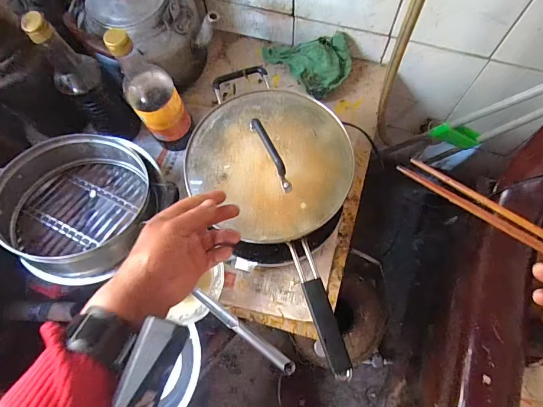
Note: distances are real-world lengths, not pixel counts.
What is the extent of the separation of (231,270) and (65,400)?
42.4 centimetres

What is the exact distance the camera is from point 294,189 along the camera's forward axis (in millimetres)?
571

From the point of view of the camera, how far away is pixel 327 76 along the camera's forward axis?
0.790 meters

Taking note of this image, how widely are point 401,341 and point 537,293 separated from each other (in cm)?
84.4

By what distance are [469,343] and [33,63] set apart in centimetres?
91.7

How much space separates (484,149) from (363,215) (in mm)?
437

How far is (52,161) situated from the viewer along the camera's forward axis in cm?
68.8

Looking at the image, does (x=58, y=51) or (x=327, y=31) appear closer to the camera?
(x=58, y=51)

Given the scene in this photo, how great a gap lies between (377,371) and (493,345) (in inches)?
21.73

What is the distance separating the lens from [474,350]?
655mm

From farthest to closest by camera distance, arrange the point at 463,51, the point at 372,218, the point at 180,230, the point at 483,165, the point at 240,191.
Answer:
the point at 372,218
the point at 483,165
the point at 463,51
the point at 240,191
the point at 180,230

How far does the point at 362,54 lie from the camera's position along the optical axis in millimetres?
801

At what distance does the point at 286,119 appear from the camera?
0.606 metres

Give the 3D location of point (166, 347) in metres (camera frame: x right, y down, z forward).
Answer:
(-0.081, 0.111, 0.290)

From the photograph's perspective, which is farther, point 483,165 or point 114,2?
point 483,165

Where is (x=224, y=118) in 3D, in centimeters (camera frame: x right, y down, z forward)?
(-7.7, -13.9, 61.2)

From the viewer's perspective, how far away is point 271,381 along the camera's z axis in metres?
1.132

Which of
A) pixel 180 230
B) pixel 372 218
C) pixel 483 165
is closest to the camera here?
pixel 180 230

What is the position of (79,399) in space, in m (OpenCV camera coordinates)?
(-0.141, 0.144, 0.277)

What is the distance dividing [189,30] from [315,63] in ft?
0.882

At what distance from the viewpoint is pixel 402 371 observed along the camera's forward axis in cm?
99.5

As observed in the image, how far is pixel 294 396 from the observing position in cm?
111.4

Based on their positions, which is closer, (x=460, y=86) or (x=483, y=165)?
(x=460, y=86)
